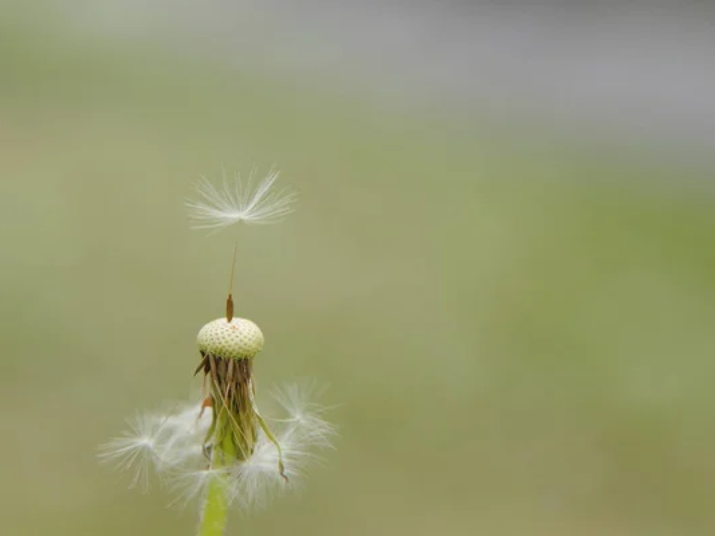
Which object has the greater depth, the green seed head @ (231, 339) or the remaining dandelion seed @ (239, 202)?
the remaining dandelion seed
